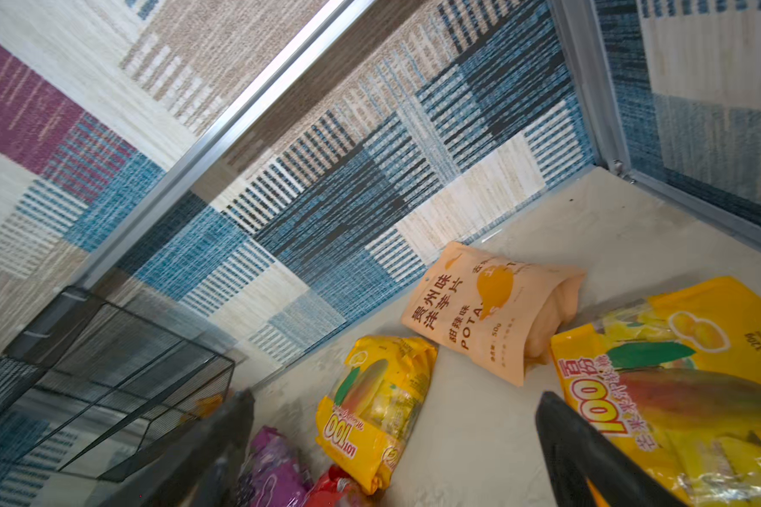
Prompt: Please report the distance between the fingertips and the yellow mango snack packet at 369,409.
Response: 309 mm.

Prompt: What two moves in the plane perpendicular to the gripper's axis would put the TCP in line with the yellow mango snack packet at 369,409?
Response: 29 mm to the left and 250 mm down.

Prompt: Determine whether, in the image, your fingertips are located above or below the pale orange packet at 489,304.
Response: Below.

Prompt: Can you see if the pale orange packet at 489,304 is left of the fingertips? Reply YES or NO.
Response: NO.

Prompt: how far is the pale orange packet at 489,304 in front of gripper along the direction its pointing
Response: 232 mm.

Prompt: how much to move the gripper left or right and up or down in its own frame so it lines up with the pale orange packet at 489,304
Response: 123 mm to the right and 137 mm down.

